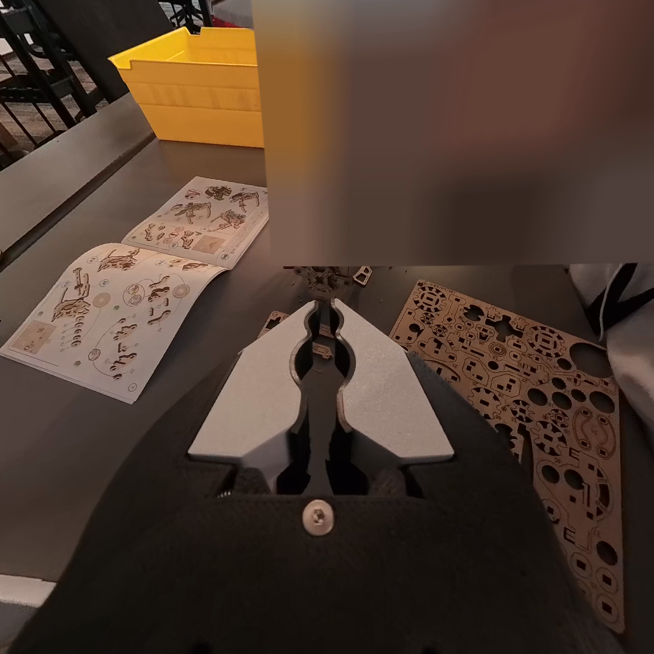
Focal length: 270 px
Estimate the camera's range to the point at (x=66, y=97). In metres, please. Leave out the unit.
2.452
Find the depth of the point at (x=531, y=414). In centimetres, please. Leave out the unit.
19.3
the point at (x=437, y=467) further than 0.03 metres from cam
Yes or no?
yes
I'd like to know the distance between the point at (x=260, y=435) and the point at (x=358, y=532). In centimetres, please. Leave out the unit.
3.1
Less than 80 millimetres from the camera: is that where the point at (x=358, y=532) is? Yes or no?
yes
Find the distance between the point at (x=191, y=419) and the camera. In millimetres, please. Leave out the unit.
73
